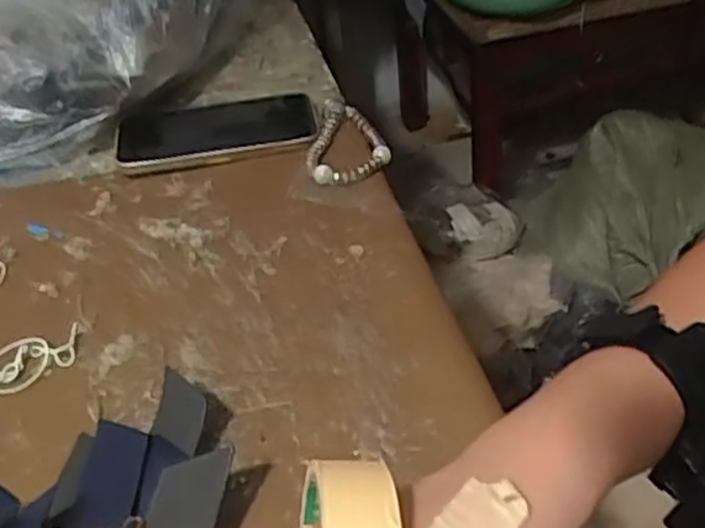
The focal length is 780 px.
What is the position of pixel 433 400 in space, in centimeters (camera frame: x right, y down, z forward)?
(4.3, 7.1, 40.7)

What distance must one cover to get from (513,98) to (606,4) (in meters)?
0.21

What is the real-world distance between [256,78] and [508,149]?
861 millimetres

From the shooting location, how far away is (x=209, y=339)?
0.45 meters

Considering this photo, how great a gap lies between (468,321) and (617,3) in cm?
57.4

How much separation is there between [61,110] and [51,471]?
312 millimetres

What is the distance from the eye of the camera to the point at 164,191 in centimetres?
57.9

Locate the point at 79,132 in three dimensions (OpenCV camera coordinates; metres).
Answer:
(-0.213, -0.103, 0.608)

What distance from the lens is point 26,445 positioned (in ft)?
1.33

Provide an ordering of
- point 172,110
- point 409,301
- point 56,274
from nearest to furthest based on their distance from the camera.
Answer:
point 409,301
point 56,274
point 172,110

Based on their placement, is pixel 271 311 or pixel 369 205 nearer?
pixel 271 311

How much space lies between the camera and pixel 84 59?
592mm

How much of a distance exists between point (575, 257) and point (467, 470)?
1.08 m

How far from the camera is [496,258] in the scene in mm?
1352

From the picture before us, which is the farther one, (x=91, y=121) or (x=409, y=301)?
(x=91, y=121)

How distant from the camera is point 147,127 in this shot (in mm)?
647

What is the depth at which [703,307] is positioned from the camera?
1.208 ft

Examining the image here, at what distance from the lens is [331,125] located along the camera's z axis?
2.040ft

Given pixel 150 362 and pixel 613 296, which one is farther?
pixel 613 296

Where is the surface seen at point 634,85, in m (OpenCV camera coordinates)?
(0.515, -0.326, 1.424)

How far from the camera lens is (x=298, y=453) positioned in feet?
1.26

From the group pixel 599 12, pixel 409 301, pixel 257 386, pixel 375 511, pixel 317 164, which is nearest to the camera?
pixel 375 511

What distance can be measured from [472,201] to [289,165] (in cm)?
84.6
